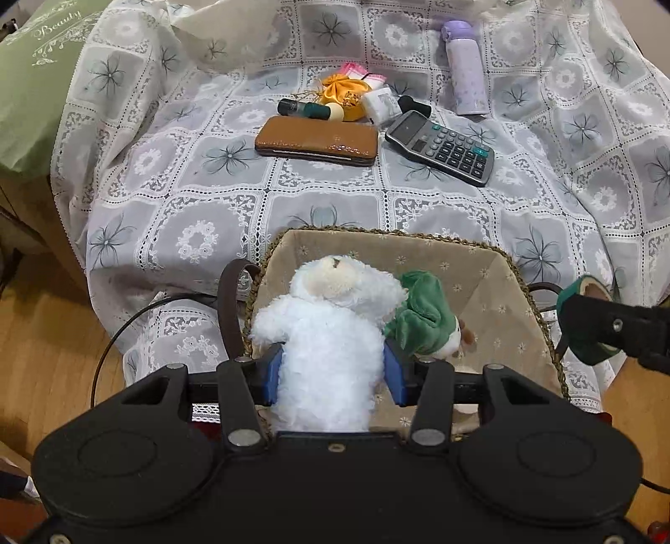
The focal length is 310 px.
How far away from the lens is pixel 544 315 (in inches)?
12.10

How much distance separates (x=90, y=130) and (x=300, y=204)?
0.320 m

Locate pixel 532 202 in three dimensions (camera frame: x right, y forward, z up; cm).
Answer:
(24.7, 33.4, 9.0)

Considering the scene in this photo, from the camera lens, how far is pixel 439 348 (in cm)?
26.2

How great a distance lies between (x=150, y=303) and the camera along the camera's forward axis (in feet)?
1.038

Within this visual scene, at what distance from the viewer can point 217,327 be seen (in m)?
0.289

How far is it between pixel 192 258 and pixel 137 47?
0.402 metres

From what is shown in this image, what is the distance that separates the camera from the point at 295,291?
151 mm

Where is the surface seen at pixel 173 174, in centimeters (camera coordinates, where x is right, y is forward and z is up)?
(-20.5, 33.6, 12.3)

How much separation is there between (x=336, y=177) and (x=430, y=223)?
11.7cm

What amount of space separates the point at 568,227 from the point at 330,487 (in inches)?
15.97

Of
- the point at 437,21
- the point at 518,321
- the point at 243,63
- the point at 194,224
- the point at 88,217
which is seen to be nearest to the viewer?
the point at 518,321

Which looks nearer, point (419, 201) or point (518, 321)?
point (518, 321)

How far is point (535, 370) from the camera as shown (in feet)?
0.718

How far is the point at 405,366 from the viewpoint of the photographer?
0.353 feet

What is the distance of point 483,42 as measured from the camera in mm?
425

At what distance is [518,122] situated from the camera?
0.477 metres

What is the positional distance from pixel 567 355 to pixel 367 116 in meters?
0.410

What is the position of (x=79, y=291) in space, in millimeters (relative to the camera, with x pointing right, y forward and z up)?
(-958, 864, -67)

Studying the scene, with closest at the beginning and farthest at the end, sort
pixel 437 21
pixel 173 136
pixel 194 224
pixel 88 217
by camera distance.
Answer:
pixel 194 224 < pixel 88 217 < pixel 173 136 < pixel 437 21

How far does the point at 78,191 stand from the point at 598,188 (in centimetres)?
74.6

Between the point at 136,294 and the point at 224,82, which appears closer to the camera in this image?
the point at 136,294

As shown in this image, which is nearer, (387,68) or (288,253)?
(288,253)
